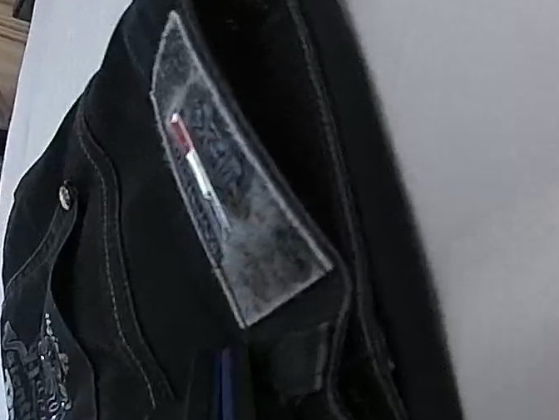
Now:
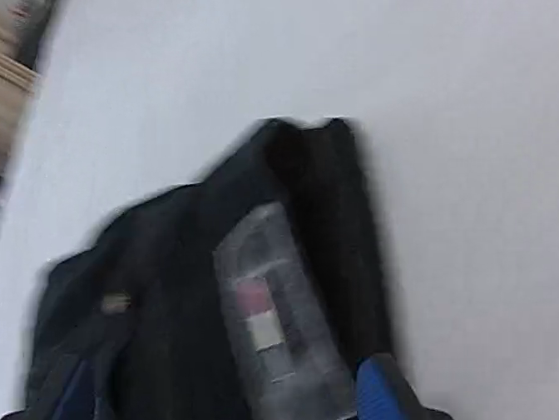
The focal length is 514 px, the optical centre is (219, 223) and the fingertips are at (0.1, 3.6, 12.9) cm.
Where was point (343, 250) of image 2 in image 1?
[293, 65]
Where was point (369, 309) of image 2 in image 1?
[328, 129]
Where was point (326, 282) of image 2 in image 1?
[263, 102]
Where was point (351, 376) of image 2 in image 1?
[309, 213]
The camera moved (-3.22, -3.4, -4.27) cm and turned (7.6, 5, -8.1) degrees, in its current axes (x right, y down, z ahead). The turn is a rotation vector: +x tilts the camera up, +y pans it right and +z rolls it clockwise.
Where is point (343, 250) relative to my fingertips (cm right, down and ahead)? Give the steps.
Match in image 1: (293, 65)
Lens distortion: small
Without the rotation = (293, 65) rotated by (-7.6, -5, 8.1) degrees = (262, 146)
Parallax in y = 146 - 250 = -104 px
Pixels from centre = 146 - 223 = -77 px
Depth = (focal length · move down - pixels from centre · move ahead) / parallax = (514 · (-3.4) - (-77) · (-4.27)) / (-104) = (-1747.6 - 328.79) / (-104) = -2076.39 / (-104) = 20.0 cm
Right of the camera ≈ 5.0 cm
Down from the camera ≈ 1.1 cm
From the fingertips = (right, down, depth) - fingertips = (5.0, 1.1, 20.0) - (0.1, 3.6, 12.9) = (4.9, -2.5, 7.1) cm
Between the fingers? no
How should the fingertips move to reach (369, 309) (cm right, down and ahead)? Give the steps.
Match in image 1: (328, 129)
Lens distortion: small
Without the rotation = (328, 129) rotated by (-7.6, -5, 8.1) degrees = (288, 212)
Parallax in y = 212 - 309 = -97 px
Pixels from centre = 212 - 223 = -11 px
Depth = (focal length · move down - pixels from centre · move ahead) / parallax = (514 · (-3.4) - (-11) · (-4.27)) / (-97) = (-1747.6 - 46.97) / (-97) = -1794.57 / (-97) = 18.5 cm
Right of the camera ≈ 5.7 cm
Down from the camera ≈ 3.3 cm
From the fingertips = (right, down, depth) - fingertips = (5.7, 3.3, 18.5) - (0.1, 3.6, 12.9) = (5.6, -0.3, 5.6) cm
Between the fingers? no
